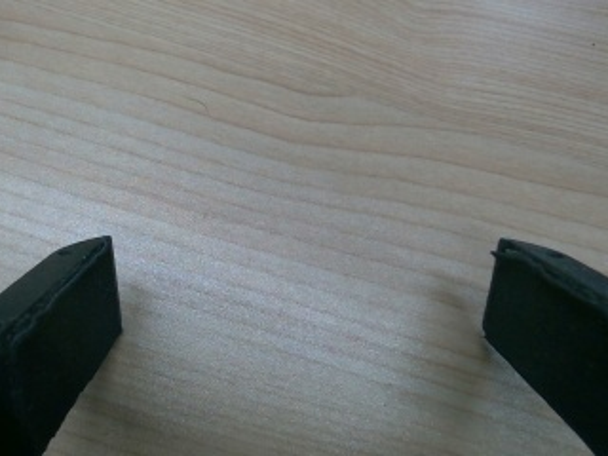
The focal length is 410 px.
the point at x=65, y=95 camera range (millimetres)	117
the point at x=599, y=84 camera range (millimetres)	144
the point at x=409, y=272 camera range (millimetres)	110
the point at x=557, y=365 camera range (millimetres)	73
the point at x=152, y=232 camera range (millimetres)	105
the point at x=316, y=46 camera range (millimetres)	135
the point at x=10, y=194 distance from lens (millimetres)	103
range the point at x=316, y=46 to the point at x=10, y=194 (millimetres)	102
